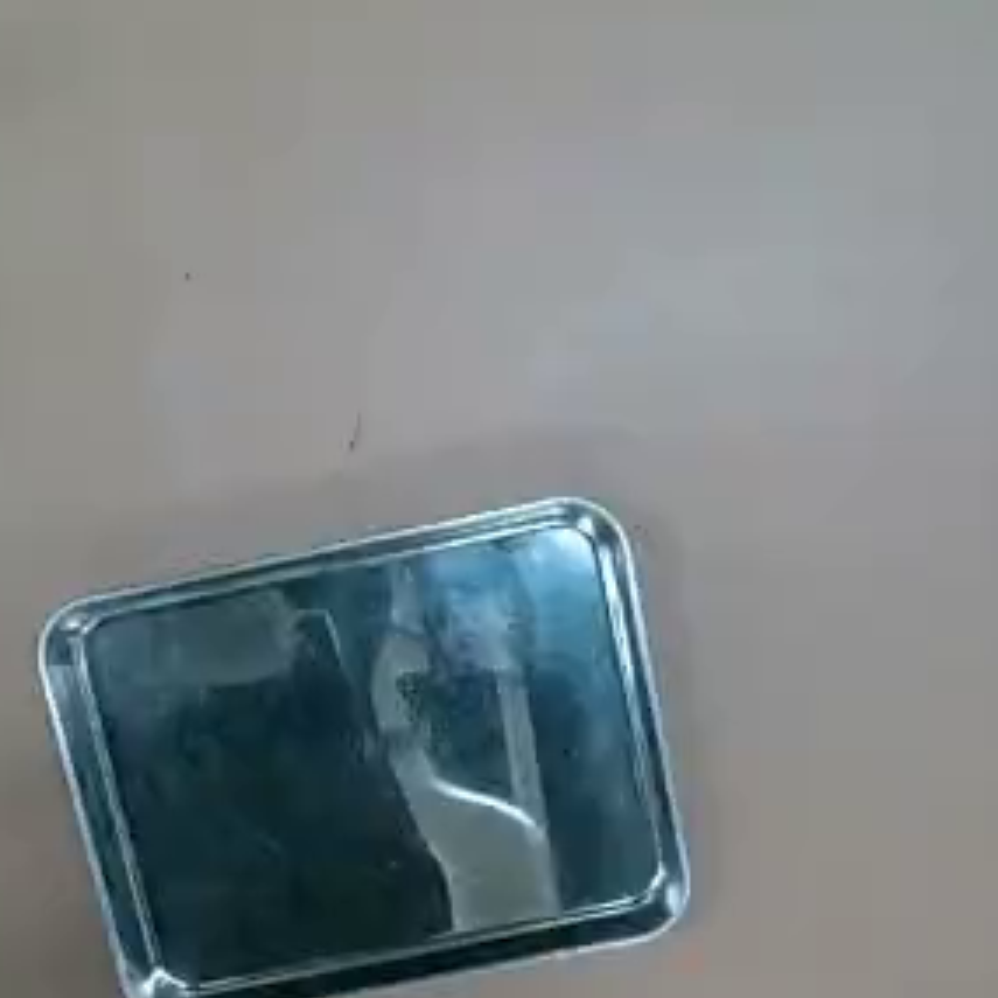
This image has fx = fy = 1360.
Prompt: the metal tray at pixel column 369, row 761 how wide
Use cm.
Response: 26.9 centimetres wide.

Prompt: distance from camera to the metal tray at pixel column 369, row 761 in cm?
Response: 61.5 centimetres from the camera.

